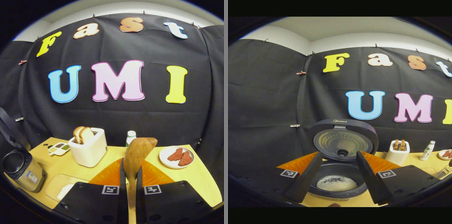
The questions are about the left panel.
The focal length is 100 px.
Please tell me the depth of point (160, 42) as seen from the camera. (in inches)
20.8
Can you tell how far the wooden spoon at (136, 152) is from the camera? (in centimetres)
9.6
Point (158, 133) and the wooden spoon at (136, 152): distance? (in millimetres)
670
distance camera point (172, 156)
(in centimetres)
42.3
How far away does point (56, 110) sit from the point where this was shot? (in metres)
0.772
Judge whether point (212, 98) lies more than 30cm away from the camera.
yes
